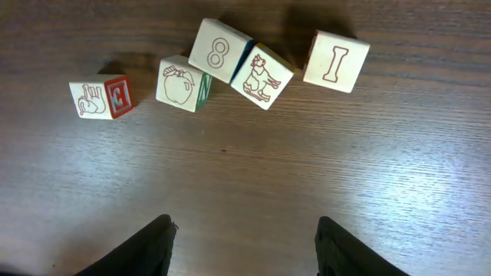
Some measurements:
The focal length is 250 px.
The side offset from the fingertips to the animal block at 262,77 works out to 12 millimeters right.
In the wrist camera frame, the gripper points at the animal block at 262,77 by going up.
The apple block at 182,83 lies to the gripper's left.
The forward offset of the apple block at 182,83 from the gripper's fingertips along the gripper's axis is 98 millimeters.
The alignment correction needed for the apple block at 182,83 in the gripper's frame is 42 millimeters left and 34 millimeters up.
